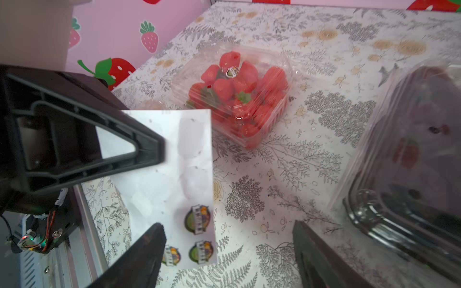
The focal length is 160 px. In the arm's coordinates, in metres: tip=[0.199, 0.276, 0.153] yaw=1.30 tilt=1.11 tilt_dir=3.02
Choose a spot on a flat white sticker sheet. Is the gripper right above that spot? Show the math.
Flat white sticker sheet: at (159, 179)
Where the gripper would land: (258, 251)
Gap right in the picture ≈ -0.040 m
Gap up in the picture ≈ 0.026 m
Picture right, in the arm's axes = (cos(yaw), sin(yaw)) = (cos(1.30), sin(1.30)) = (0.267, 0.964)
Picture up, in the arm's axes = (-sin(yaw), cos(yaw)) = (-0.964, 0.267)
Move = gap right × picture right + gap up × picture up = -0.040 × (0.267, 0.964) + 0.026 × (-0.964, 0.267) = (-0.036, -0.032) m
New position = tip + move = (0.199, 0.276) + (-0.036, -0.032) = (0.163, 0.244) m
Length of the move = √((-0.036)² + (-0.032)²) = 0.048 m
Lined up (within 0.02 m)? 0.048 ≥ 0.02, so no
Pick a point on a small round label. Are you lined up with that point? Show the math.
Small round label: at (232, 72)
Where the gripper would land: (258, 251)
Gap right in the picture ≈ -0.008 m
Gap up in the picture ≈ 0.219 m
Picture right, in the arm's axes = (cos(yaw), sin(yaw)) = (cos(1.30), sin(1.30)) = (0.267, 0.964)
Picture up, in the arm's axes = (-sin(yaw), cos(yaw)) = (-0.964, 0.267)
Move = gap right × picture right + gap up × picture up = -0.008 × (0.267, 0.964) + 0.219 × (-0.964, 0.267) = (-0.213, 0.051) m
New position = tip + move = (0.199, 0.276) + (-0.213, 0.051) = (-0.014, 0.327) m
Length of the move = √((-0.213)² + 0.051²) = 0.219 m
Lined up (within 0.02 m)? 0.219 ≥ 0.02, so no
